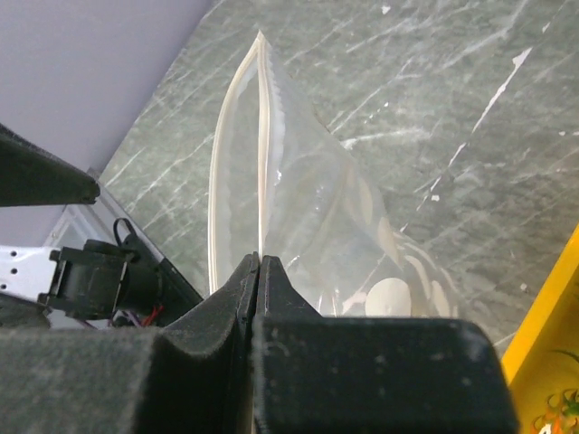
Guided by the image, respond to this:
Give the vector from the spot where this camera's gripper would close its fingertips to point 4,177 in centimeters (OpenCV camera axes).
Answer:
(-13.0, -3.7, 3.9)

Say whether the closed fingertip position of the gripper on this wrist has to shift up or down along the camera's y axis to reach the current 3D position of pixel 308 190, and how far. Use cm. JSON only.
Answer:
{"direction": "up", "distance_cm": 3.1}

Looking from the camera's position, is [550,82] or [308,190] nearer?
[308,190]

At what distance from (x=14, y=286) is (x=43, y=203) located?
0.261 metres

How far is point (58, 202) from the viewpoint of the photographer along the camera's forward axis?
0.659 ft

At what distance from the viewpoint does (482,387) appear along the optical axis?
0.031m

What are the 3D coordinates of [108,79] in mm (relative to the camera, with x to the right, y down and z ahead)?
(-301, -229, 638)

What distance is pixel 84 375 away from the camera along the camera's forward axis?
0.101ft

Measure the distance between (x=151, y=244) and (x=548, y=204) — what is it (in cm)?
49.3

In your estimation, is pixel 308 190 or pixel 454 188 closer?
pixel 308 190

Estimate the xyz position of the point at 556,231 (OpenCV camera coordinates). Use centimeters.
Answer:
(23.0, 1.2, 34.2)

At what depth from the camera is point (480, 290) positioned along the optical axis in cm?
35.7

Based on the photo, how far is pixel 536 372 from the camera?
0.310 m

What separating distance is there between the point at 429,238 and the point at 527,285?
92 millimetres

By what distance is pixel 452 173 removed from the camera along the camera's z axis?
0.397 metres

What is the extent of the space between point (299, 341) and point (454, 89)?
17.70 inches

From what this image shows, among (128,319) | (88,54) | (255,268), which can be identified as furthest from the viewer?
(88,54)

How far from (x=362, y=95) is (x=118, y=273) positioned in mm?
355

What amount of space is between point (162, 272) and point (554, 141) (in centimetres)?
47.4

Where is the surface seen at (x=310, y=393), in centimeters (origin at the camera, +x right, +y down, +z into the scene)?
(0.2, 1.4, 3.0)

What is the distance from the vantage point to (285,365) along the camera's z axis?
1.25 inches

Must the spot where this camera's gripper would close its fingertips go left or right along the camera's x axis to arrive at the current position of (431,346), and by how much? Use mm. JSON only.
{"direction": "right", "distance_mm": 22}

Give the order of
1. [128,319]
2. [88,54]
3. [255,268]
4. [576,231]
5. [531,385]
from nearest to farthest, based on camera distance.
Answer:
1. [255,268]
2. [576,231]
3. [531,385]
4. [128,319]
5. [88,54]

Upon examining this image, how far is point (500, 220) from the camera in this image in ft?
1.198

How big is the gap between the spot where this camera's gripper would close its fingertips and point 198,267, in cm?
39.1

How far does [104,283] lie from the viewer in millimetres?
431

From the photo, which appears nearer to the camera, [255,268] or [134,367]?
[134,367]
